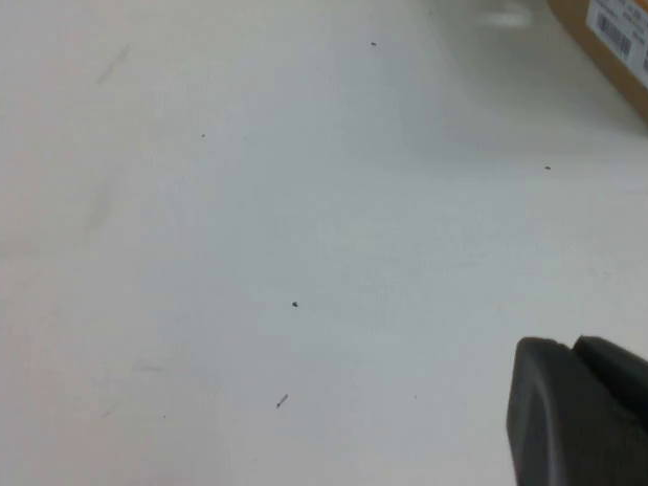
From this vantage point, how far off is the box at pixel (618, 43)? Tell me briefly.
The distance from the camera to the box at pixel (618, 43) is 40.2cm.
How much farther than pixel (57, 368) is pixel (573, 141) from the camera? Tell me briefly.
Subtracting the depth of pixel (57, 368) from that of pixel (573, 141) gives 10.4cm.
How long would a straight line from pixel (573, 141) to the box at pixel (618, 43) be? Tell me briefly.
The actual distance between pixel (573, 141) and the box at pixel (618, 43) is close to 8.2cm.
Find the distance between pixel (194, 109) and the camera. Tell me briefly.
The range from the camera to pixel (194, 109) is 41.9cm.
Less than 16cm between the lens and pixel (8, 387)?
no
